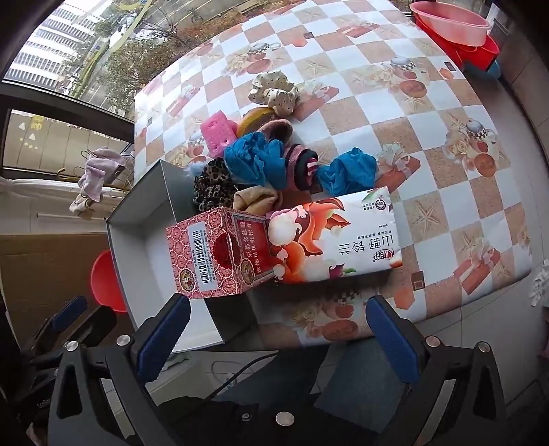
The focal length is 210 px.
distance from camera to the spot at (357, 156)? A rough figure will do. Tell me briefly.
The camera is 231 mm from the spot at (357, 156).

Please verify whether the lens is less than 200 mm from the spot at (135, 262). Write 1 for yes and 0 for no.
0

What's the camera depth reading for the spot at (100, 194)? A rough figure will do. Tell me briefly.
714 mm.

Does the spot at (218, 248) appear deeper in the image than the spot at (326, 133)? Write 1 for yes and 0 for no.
0

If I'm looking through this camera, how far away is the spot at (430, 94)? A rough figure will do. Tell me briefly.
230 mm or so.

